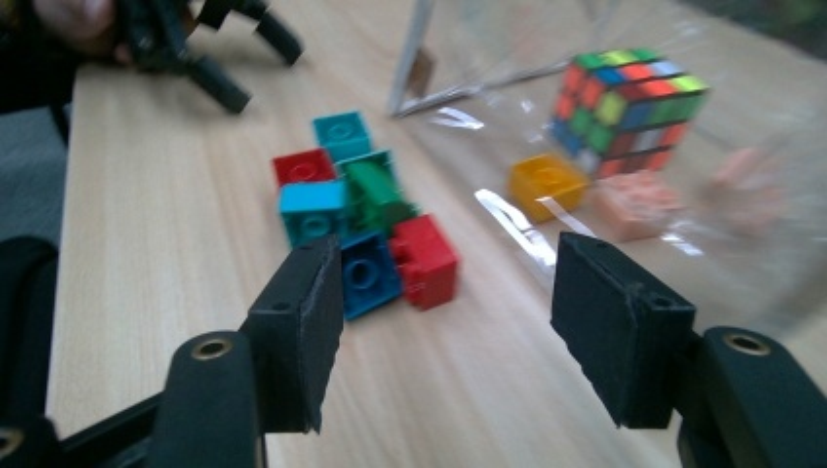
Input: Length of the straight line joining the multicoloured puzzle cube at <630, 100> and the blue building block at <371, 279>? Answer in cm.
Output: ~16.5cm
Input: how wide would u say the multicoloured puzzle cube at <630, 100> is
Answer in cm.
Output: ~7.8cm
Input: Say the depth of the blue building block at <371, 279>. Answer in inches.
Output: ~7.7in
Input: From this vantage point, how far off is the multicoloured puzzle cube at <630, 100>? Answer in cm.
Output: ~22.4cm
